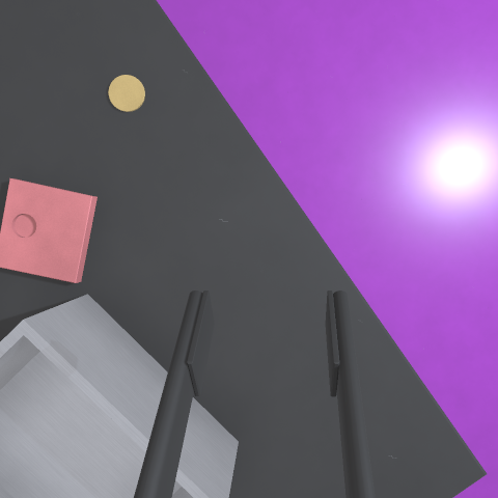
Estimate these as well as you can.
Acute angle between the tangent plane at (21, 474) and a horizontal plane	0°
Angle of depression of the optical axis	85°
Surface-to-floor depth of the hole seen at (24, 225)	3 mm
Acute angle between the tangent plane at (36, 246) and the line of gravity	90°
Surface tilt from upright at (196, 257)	90°
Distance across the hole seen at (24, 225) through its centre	17 mm
